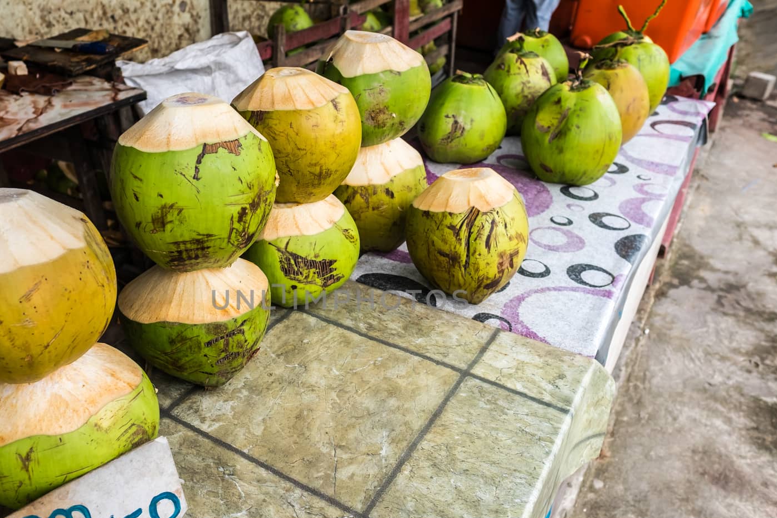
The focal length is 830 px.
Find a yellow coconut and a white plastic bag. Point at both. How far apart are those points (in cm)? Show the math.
Yellow coconut: pixel (8, 284), depth ≈ 65.6 cm
White plastic bag: pixel (198, 68), depth ≈ 173.2 cm
Gap across the image ≈ 46.6 cm
Depth gap = 173.2 - 65.6 = 107.6 cm
Straight-line distance = √(gap across the image² + depth gap²) = √(46.6² + 107.6²) = 117.3 cm
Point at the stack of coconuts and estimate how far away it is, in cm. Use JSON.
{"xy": [25, 340], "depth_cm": 68.3}
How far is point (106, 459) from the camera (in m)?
0.756
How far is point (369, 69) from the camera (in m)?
1.056
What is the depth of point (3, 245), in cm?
65.4
